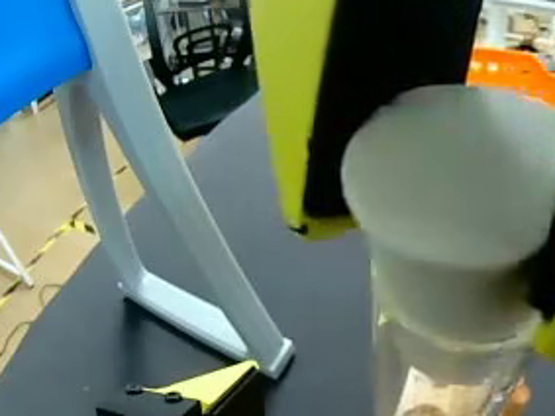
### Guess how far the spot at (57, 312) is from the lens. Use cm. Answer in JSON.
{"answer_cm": 33.9}

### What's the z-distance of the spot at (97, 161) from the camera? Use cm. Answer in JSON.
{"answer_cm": 26.5}

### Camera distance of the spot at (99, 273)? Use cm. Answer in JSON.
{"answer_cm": 36.8}

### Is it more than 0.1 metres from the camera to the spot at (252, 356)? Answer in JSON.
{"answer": true}

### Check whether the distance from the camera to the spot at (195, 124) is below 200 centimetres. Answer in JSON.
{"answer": true}

